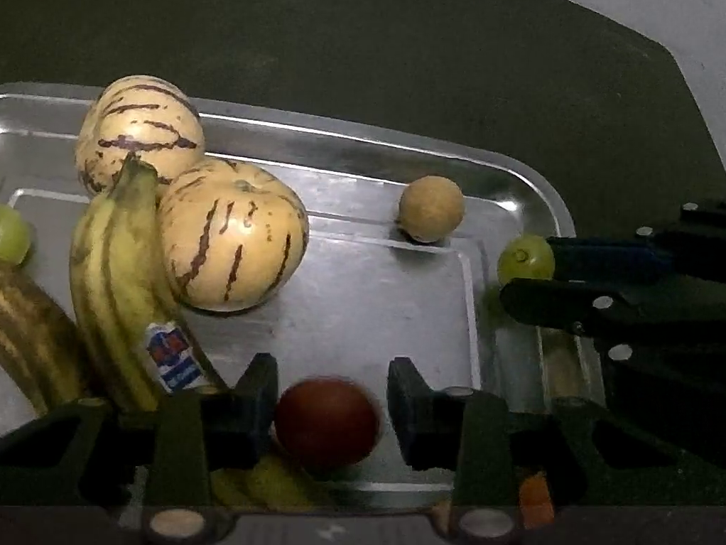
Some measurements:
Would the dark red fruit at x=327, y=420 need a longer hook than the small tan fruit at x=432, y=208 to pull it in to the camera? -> No
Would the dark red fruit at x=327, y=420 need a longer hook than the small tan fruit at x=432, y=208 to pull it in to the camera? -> No
